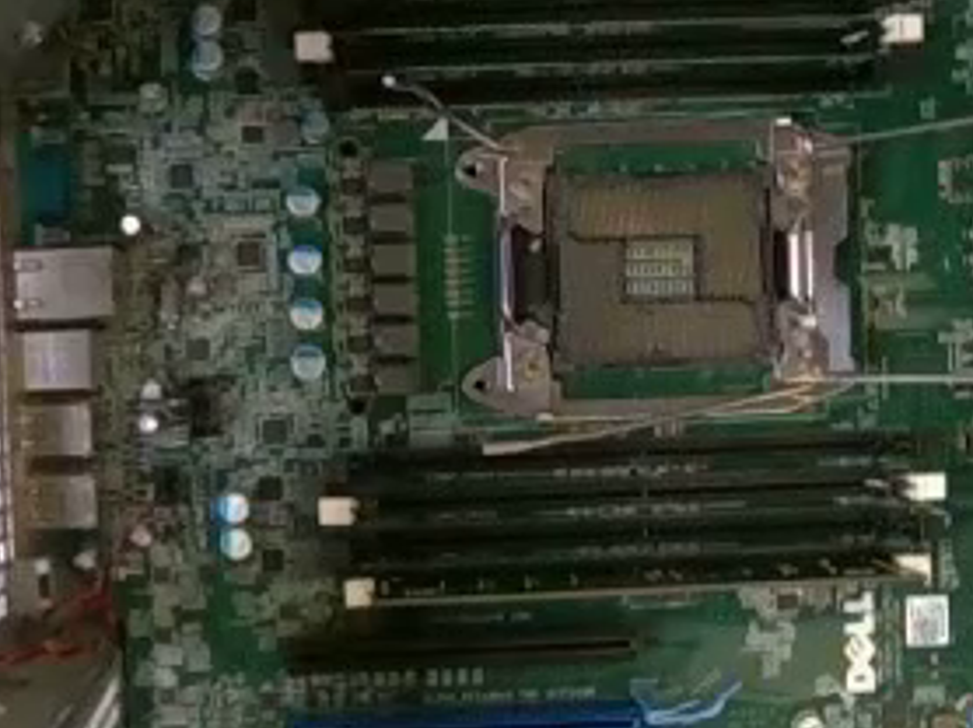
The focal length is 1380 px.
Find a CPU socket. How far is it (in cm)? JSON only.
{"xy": [659, 250], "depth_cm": 35.5}
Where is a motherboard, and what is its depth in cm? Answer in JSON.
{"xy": [614, 358], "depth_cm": 35.3}
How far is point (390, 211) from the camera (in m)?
0.351
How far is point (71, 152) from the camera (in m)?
0.353
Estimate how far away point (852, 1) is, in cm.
34.9
